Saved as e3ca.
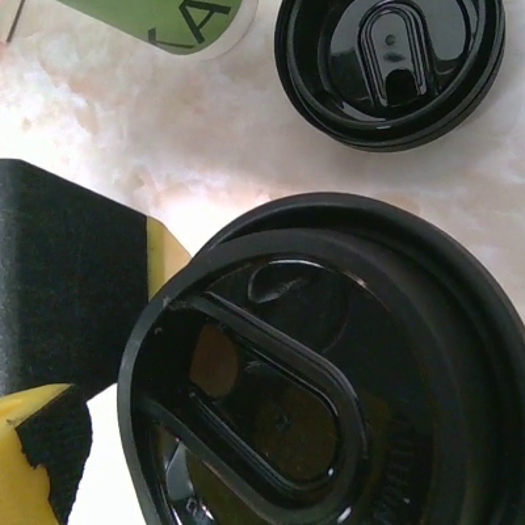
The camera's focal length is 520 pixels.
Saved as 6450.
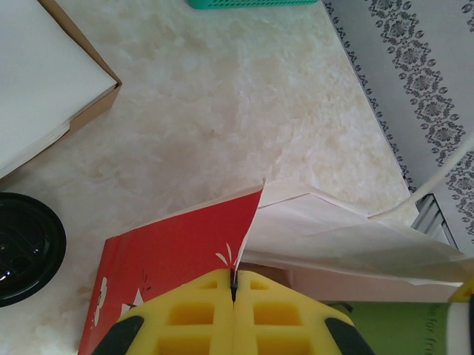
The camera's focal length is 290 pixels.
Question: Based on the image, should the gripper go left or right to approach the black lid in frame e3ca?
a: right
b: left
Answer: a

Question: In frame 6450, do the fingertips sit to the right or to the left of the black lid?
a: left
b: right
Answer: b

